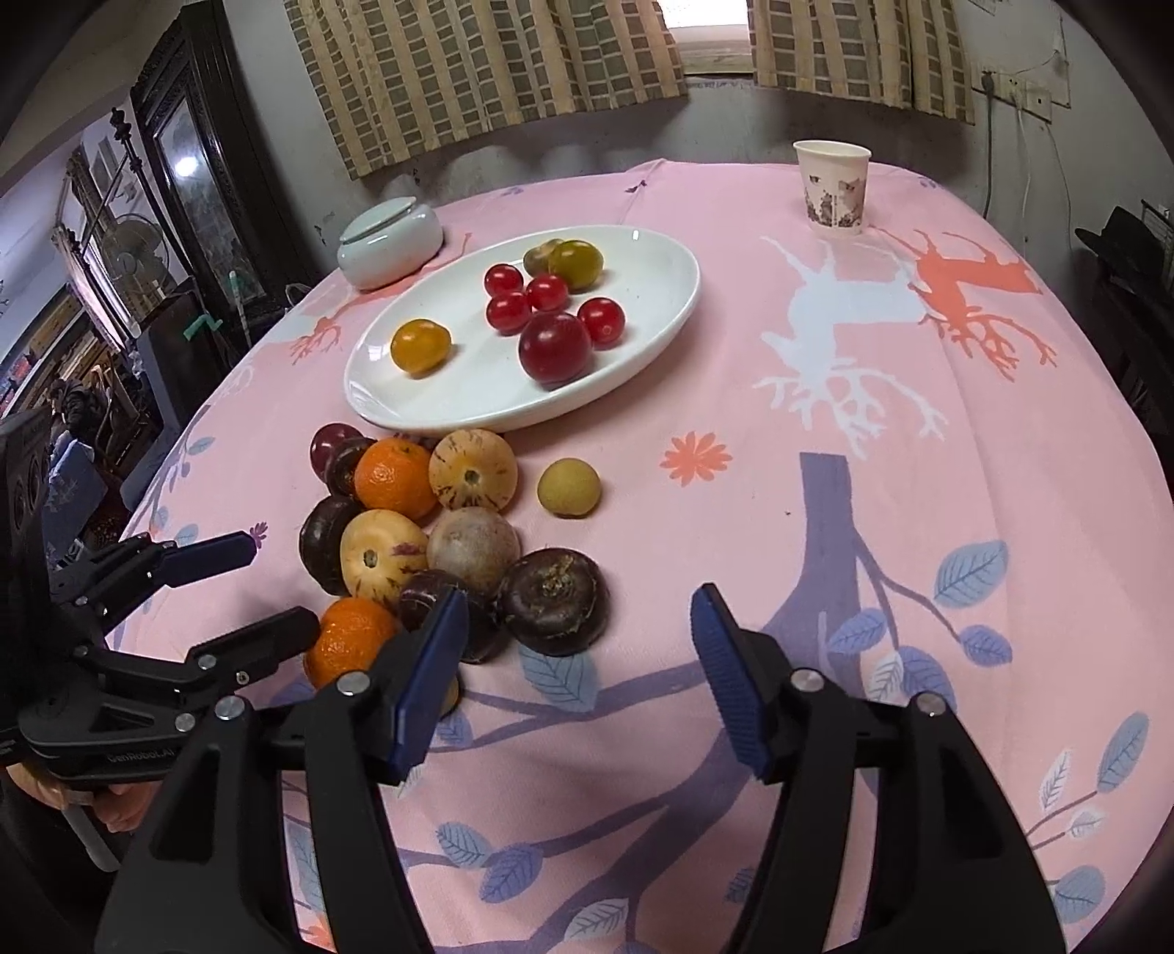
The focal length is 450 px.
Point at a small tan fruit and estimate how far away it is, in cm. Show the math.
Position in the image: (475, 465)
Endpoints: (428, 470), (517, 470)
Apparent size = 517 - 428 = 89 px
Real size ~ 4.1 cm
Distance = focal length * real size / apparent size = 450 * 4.1 / 89 = 20.7 cm
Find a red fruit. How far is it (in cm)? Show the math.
Position in the image: (556, 343)
Endpoints: (519, 353), (590, 341)
Apparent size = sqrt((590 - 519)**2 + (353 - 341)**2) = 72 px
Real size ~ 3.9 cm
Distance = focal length * real size / apparent size = 450 * 3.9 / 72 = 24.4 cm
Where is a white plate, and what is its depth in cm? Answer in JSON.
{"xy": [483, 385], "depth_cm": 27.6}
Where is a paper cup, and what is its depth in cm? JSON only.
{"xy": [833, 170], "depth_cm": 26.6}
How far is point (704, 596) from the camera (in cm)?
11.1
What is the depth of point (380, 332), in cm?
32.8
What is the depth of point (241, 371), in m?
0.431
